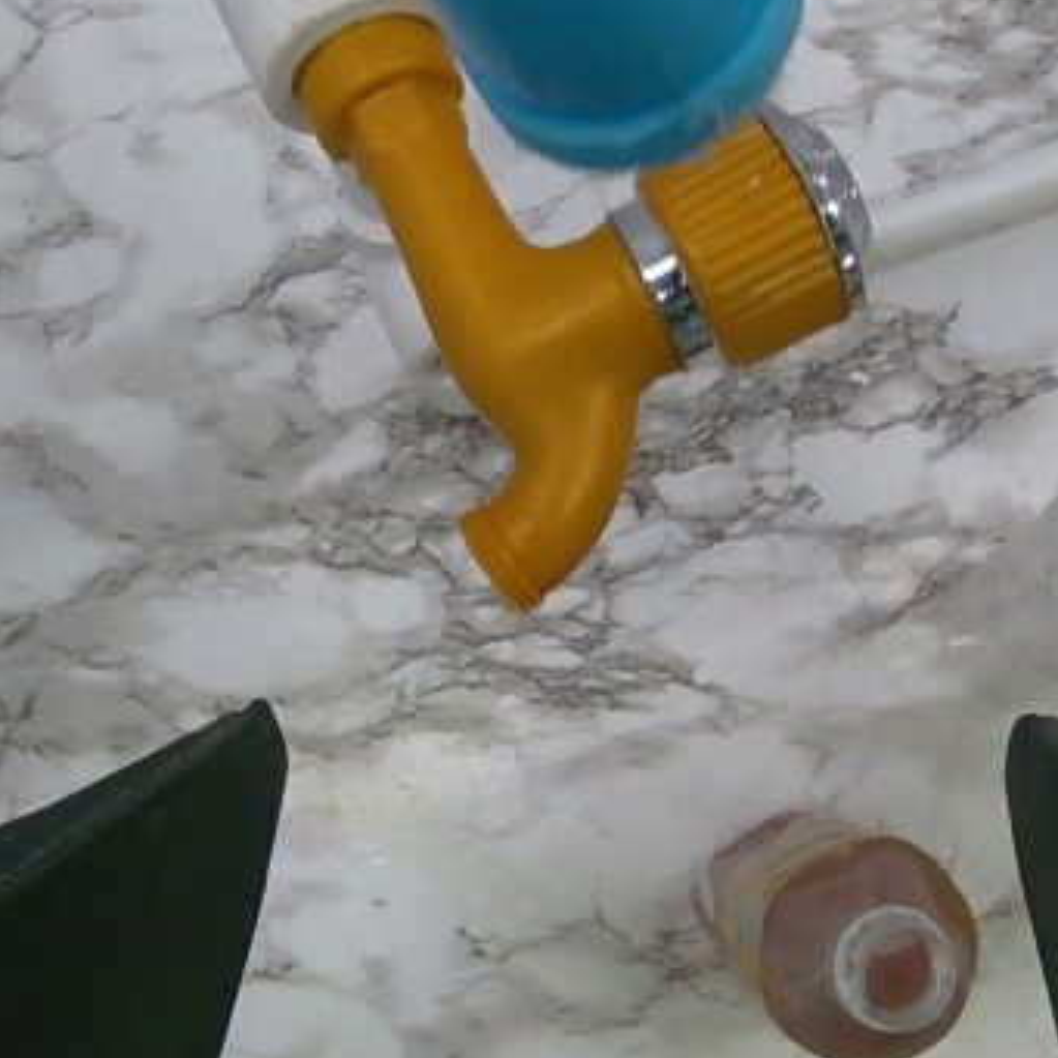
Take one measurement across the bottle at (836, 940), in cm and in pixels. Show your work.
True span: about 6.0 cm
Edges: (764, 997), (935, 864)
Span in the image = sqrt((935 - 764)^2 + (997 - 864)^2) = 217 px
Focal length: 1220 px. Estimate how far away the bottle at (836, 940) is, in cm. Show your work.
Distance from the camera = focal length * true span / span in the image = 1220 * 6.0 / 217 = 33.7 cm
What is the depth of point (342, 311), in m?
0.50
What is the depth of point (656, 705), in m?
0.49
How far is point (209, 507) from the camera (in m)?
0.48
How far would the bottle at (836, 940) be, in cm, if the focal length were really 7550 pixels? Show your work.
Distance from the camera = focal length * true span / span in the image = 7550 * 6.0 / 217 = 208.8 cm
